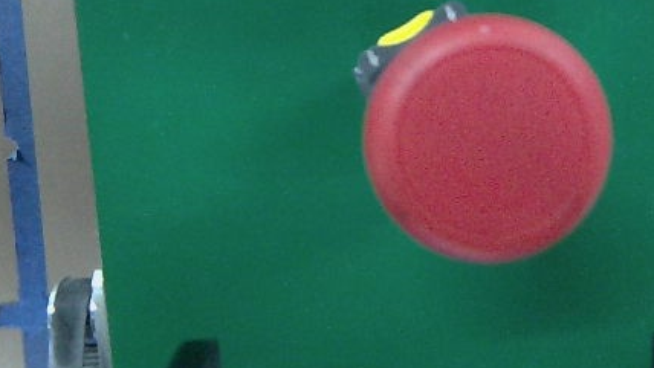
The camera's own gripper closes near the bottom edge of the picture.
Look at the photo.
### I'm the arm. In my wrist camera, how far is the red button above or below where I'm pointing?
0.051 metres up

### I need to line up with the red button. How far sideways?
0.010 metres to the right

